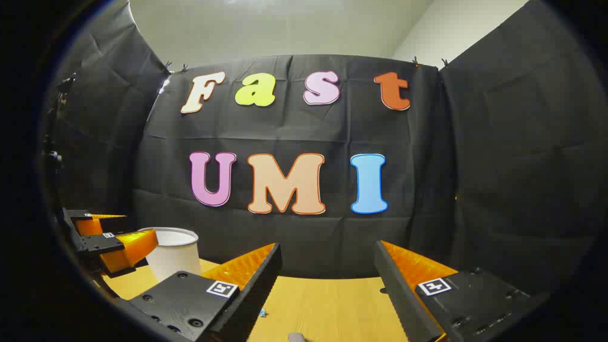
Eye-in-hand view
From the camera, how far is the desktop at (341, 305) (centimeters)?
53 centimeters, roughly.

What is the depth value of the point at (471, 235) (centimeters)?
I'd say 72 centimeters.

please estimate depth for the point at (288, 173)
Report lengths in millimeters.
1000 millimeters.

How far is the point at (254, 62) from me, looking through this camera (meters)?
Depth: 1.17 meters.

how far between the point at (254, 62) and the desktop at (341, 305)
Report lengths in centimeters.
Estimated: 164 centimeters.

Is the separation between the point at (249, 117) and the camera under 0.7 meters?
nope

